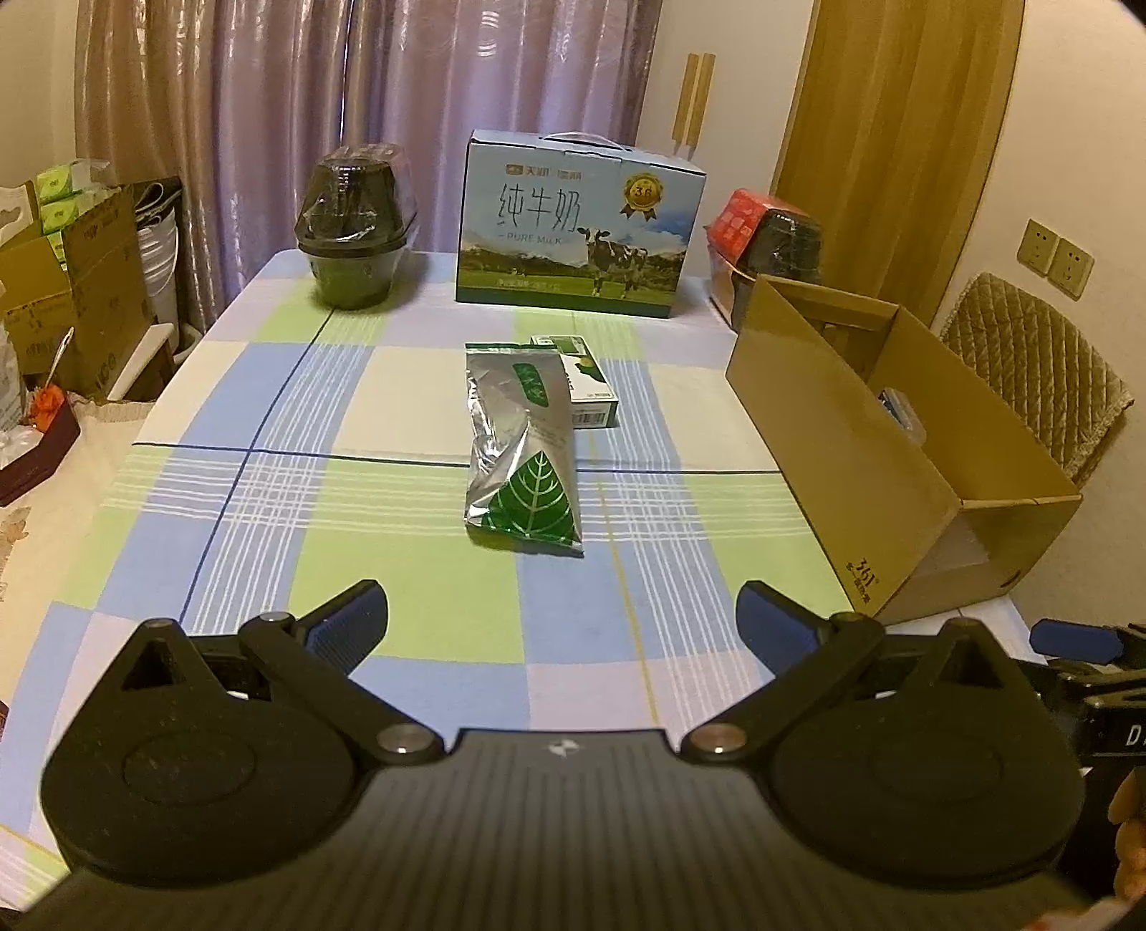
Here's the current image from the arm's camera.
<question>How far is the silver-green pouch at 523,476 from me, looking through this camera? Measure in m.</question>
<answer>0.361 metres</answer>
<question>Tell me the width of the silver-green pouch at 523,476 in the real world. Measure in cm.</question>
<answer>7.5 centimetres</answer>
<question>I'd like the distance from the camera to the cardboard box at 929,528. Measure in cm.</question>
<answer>27.8 centimetres</answer>
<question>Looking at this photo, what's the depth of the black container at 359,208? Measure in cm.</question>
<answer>48.4 centimetres</answer>
